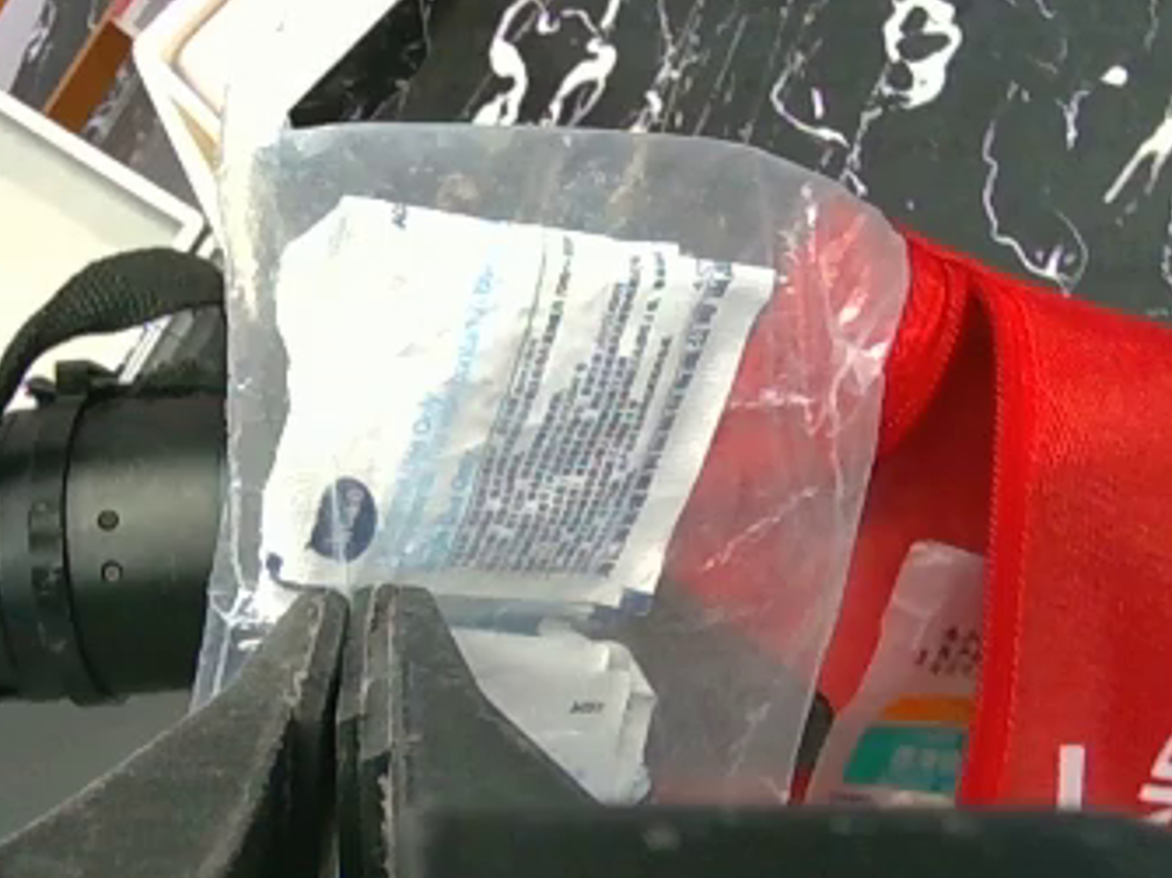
> Of left or right, which half of the picture lacks the part of the red cloth at (1149, 477)?
[1] right [2] left
2
> To slide the red cloth at (1149, 477) away from the centre of the photo, which side of it should you push on, left or right?
[1] left [2] right
1
